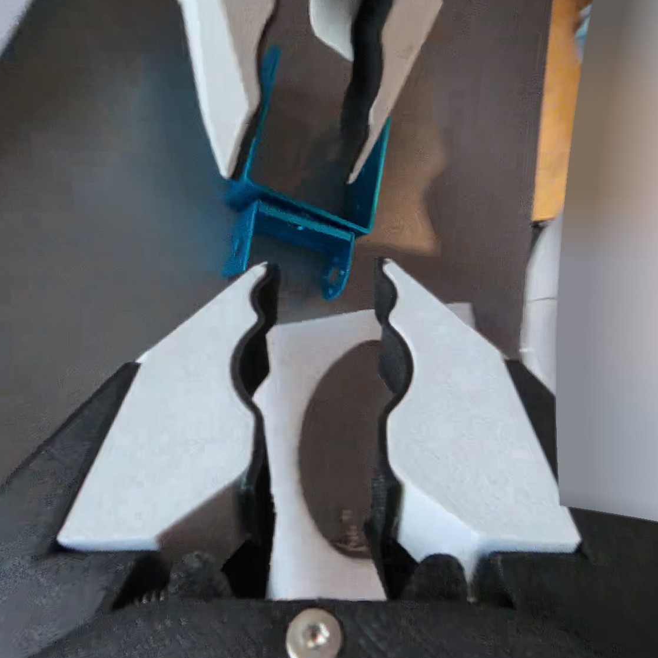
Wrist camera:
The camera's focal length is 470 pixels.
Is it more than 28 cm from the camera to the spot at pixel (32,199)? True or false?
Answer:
False.
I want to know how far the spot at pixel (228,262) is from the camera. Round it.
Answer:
18 cm.
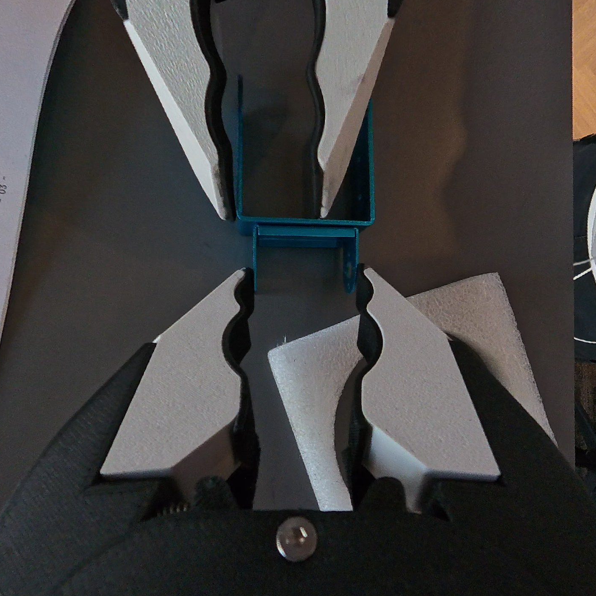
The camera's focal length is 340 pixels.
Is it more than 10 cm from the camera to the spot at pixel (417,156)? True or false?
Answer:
True.
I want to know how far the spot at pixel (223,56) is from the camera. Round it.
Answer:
16 cm.
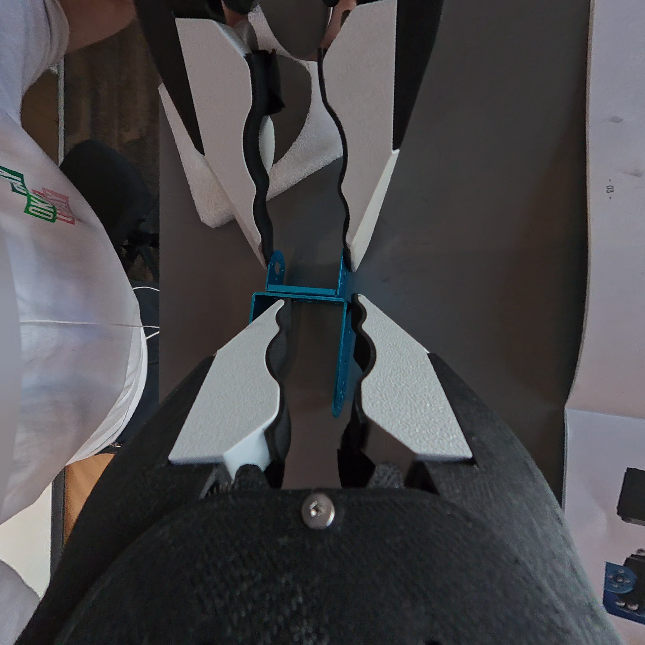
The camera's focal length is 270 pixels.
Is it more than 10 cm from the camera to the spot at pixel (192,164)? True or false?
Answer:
True.
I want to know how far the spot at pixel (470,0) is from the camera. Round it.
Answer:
15 cm.
